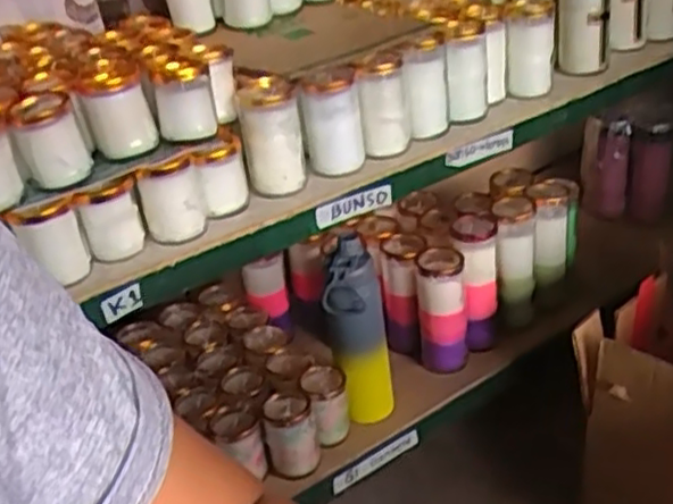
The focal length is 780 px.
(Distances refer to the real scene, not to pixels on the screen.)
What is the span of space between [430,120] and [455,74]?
67 millimetres

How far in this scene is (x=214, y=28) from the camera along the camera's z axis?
42.40 inches

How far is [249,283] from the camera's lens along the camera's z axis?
1.309m

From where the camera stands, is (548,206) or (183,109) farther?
(548,206)

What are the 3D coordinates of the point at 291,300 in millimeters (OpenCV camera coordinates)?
(-79, 85, 1377)

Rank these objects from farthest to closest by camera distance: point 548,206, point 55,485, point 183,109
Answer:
1. point 548,206
2. point 183,109
3. point 55,485

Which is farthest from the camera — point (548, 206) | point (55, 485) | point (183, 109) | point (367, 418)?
point (548, 206)

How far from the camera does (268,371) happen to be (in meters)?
1.115

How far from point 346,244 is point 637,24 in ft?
1.879

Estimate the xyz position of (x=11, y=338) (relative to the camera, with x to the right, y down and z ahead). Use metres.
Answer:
(-0.101, 0.027, 0.243)

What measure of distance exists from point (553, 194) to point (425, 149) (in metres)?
0.417

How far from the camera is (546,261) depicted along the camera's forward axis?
1299 millimetres

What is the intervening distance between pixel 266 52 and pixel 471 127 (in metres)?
0.285

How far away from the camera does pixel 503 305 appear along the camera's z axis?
126.6 cm

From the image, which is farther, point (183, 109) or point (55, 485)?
point (183, 109)

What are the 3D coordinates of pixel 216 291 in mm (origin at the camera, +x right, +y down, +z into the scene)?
(-203, 66, 1316)

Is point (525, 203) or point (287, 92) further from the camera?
point (525, 203)

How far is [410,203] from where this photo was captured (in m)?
1.395

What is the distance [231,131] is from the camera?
2.842 feet

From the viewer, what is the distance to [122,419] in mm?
273

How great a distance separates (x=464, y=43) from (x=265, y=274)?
0.515m

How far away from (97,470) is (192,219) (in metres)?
0.560

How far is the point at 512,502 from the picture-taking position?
121.1cm
